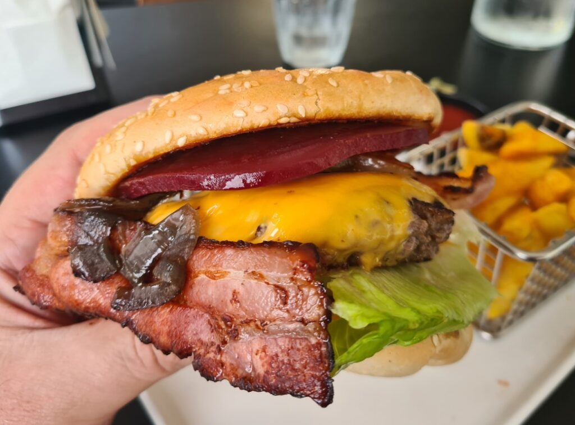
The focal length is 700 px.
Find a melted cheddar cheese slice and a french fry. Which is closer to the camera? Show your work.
Melted cheddar cheese slice: at (315, 214), depth ≈ 20.3 cm
French fry: at (529, 143), depth ≈ 30.1 cm
Compare the depths: 20.3 < 30.1
Closer: melted cheddar cheese slice
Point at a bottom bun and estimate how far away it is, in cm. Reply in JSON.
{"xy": [416, 355], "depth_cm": 24.1}
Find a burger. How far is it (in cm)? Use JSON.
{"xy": [272, 233], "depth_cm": 20.5}
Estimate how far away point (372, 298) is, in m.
0.20
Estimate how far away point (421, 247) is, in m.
0.22
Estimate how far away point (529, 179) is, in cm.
29.6
